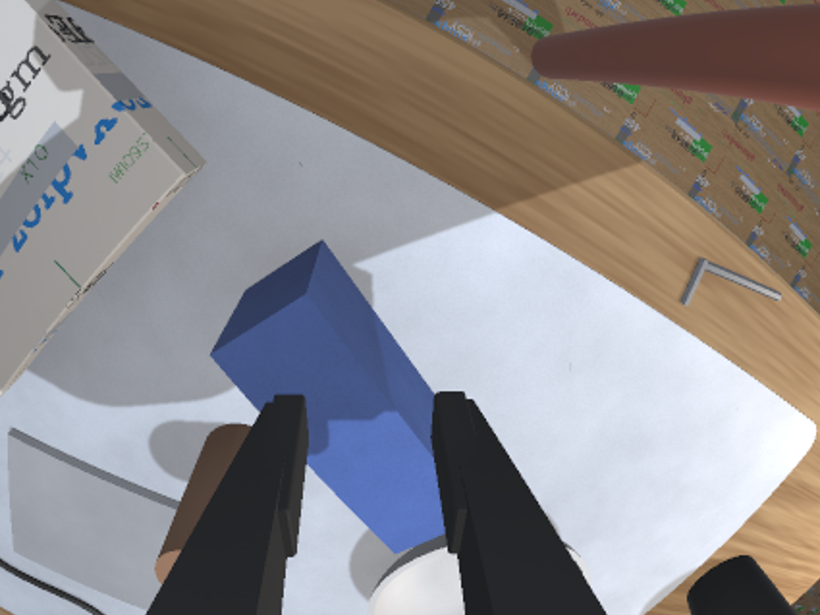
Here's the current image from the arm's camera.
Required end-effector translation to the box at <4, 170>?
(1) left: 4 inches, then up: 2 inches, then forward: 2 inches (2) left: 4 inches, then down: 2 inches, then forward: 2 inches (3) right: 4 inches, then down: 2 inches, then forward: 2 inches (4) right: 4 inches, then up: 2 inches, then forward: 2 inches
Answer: 1
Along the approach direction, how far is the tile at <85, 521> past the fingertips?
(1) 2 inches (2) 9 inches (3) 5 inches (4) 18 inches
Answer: 1
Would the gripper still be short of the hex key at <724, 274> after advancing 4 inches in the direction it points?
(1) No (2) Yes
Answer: 1
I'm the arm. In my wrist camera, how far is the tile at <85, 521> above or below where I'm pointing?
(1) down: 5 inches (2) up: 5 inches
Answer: 1
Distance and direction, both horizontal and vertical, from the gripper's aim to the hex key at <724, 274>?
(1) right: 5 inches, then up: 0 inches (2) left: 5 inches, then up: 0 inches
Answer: 1
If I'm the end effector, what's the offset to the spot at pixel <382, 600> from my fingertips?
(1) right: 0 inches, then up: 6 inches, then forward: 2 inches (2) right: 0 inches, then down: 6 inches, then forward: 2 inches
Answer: 2
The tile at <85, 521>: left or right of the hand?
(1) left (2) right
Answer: 1
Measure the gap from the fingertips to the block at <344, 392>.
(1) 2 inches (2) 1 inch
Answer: 2
